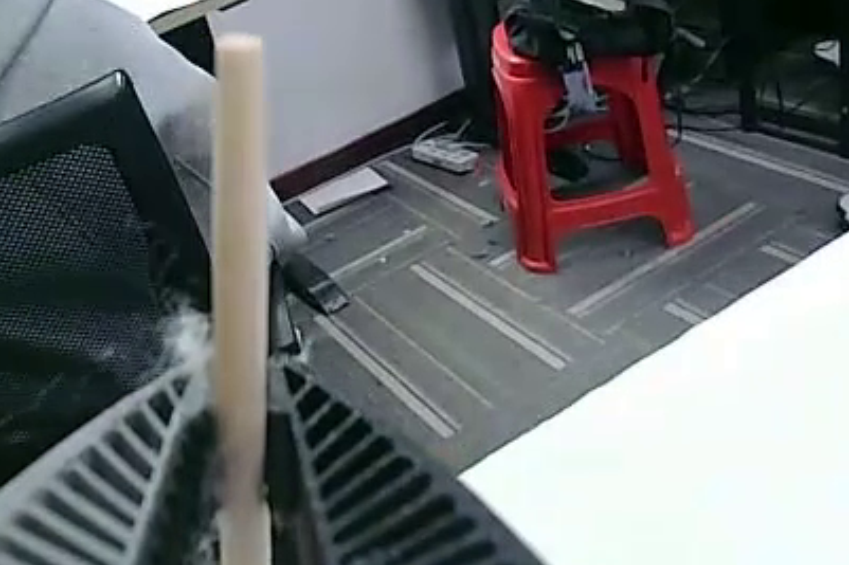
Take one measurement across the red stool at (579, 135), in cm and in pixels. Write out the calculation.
True size ≈ 29.5 cm
Edges: (503, 153), (660, 118)
Size in the image = √((660 − 503)² + (153 − 118)²) = 161 px
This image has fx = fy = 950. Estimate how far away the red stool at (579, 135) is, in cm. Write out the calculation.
Distance = focal length × true size / size in the image = 950 × 29.5 / 161 = 174.1 cm
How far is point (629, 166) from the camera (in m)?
2.056
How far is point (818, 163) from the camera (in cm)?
197.0
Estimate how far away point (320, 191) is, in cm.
254.9
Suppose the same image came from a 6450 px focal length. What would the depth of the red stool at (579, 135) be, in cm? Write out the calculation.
Distance = focal length × true size / size in the image = 6450 × 29.5 / 161 = 1181.8 cm
